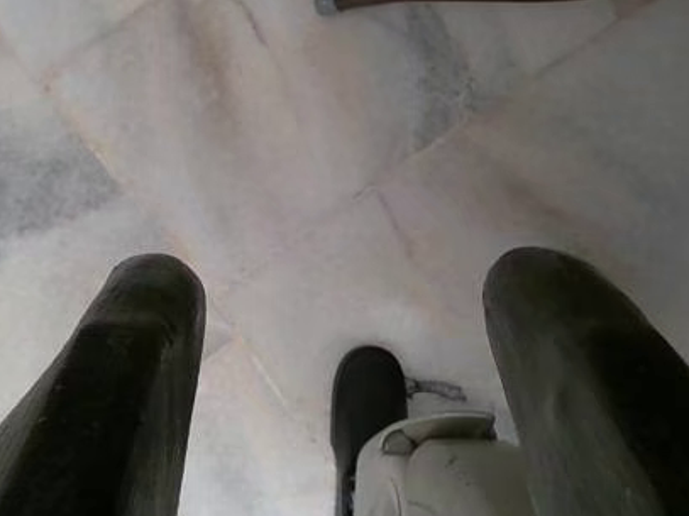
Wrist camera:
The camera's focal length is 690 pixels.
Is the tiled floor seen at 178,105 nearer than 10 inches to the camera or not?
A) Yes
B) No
B
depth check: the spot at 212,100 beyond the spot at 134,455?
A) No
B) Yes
B
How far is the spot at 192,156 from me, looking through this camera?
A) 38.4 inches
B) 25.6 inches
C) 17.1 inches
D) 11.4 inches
B
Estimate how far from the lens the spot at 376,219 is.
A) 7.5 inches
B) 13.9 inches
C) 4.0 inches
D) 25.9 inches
D
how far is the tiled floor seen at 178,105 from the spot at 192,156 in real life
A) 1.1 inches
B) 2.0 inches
B
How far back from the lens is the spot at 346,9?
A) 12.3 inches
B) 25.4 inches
B
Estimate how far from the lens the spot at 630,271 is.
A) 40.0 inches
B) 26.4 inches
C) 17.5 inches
B
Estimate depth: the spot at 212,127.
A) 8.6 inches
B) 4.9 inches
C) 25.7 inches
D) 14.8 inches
C
